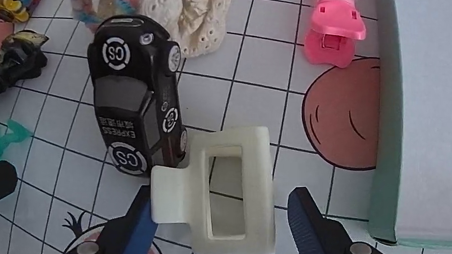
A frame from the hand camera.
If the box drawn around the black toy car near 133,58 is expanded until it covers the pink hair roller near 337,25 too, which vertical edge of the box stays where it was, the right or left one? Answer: Left.
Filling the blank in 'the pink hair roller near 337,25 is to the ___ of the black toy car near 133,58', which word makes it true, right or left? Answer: Right.
